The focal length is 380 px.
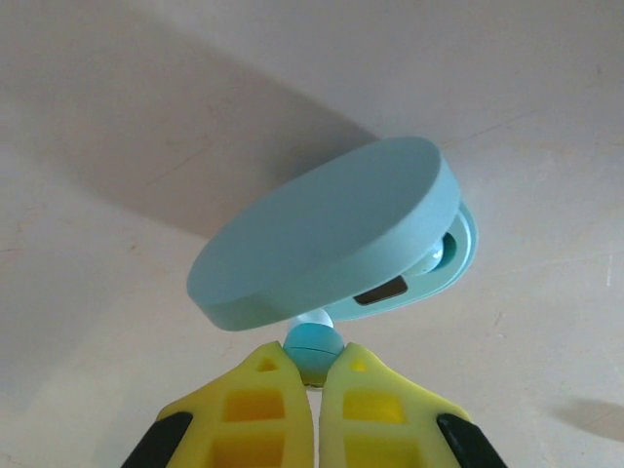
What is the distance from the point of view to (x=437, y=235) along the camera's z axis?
6.1 cm

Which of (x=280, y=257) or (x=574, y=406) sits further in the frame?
(x=574, y=406)

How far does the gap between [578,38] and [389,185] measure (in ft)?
0.191

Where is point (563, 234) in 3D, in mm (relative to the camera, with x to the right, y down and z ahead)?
(74, 0, 111)

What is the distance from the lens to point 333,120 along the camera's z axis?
0.100 metres

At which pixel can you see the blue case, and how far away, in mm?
(322,234), 66 mm

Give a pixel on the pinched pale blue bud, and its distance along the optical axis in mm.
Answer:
[313,342], 88 mm

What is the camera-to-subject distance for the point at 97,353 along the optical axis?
175 millimetres

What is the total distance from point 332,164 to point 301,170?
0.023m

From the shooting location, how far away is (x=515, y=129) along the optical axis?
95 millimetres

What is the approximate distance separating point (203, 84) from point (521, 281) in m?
0.112

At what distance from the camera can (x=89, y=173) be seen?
0.118 metres

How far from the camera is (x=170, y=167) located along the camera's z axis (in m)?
0.114

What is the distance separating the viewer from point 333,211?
70 millimetres

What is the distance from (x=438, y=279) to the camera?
10.2 cm

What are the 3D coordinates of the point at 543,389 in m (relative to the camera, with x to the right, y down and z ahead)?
(0.093, 0.062, 0.151)

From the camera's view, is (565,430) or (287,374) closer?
(287,374)

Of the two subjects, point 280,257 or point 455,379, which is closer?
point 280,257

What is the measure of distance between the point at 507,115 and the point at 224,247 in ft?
0.247
